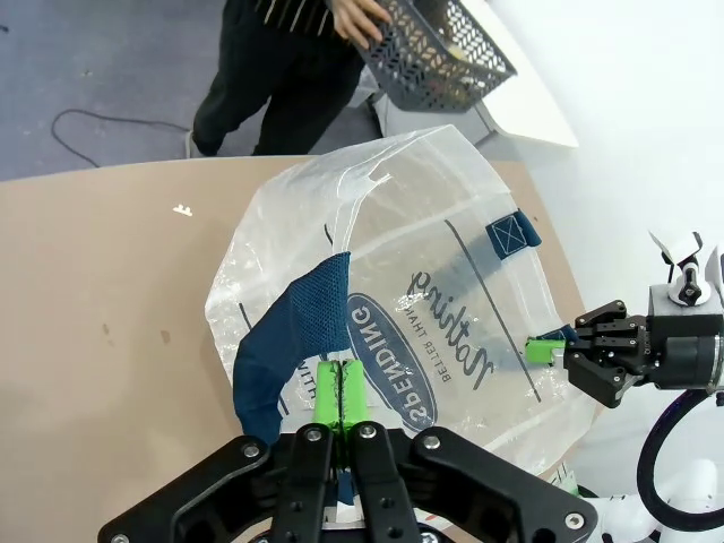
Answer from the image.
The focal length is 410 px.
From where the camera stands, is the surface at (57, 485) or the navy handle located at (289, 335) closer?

the navy handle located at (289, 335)

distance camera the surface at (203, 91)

approximately 60.2 in

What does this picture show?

Robot grippers with green fingertips are handling a clear plastic bag with blue straps on a tan table, while a person stands nearby.

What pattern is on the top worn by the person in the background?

Light stripes on black

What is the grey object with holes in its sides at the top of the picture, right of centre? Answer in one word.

Basket

